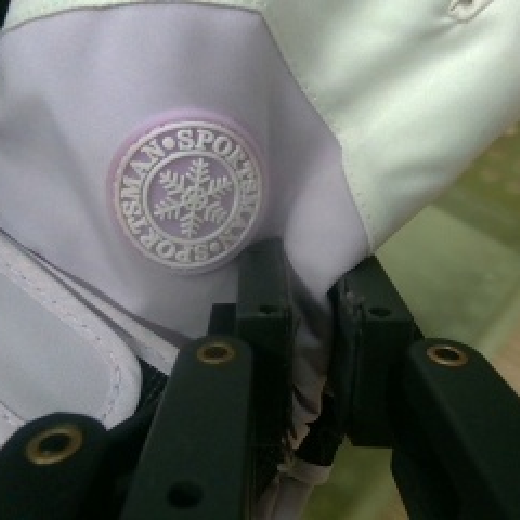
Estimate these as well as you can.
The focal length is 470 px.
Planning a pinch grasp on the round snowflake badge: how wide is it, in centimetres?
Answer: 2.8 cm
